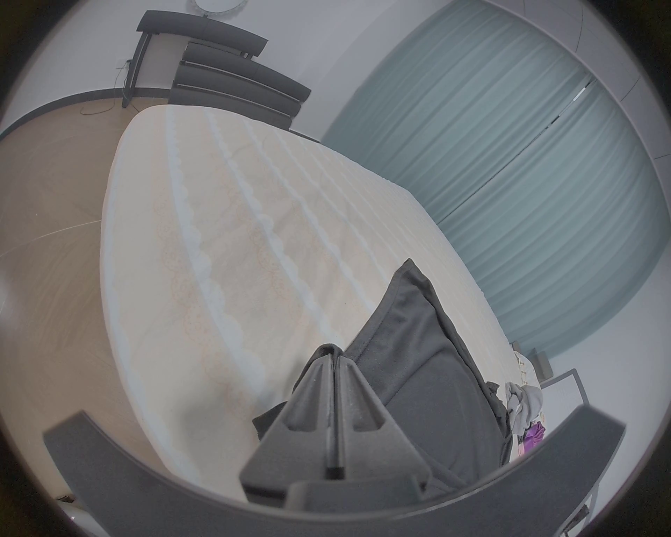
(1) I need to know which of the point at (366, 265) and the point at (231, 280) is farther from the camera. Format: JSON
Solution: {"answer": "point at (366, 265)"}
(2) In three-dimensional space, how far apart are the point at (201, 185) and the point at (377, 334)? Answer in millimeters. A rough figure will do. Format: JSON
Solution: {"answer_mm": 250}
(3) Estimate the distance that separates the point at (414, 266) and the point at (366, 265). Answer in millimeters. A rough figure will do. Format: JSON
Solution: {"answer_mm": 132}
